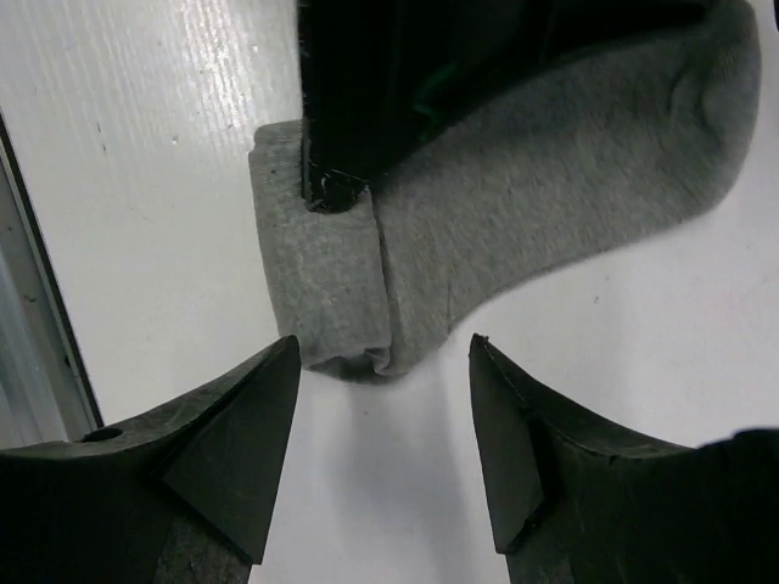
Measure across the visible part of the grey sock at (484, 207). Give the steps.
Real size: about 20.1 cm
Endpoints: (265, 268), (752, 134)
Size in the image = sqrt((752 - 265)^2 + (268 - 134)^2) = 505 px
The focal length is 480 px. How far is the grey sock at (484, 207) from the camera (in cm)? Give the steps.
Depth = focal length * real size / size in the image = 480 * 20.1 / 505 = 19.1 cm
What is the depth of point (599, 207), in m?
0.20
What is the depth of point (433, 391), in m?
0.21
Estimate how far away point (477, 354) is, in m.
0.13
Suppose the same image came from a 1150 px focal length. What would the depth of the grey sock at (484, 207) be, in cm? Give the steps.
Depth = focal length * real size / size in the image = 1150 * 20.1 / 505 = 45.8 cm
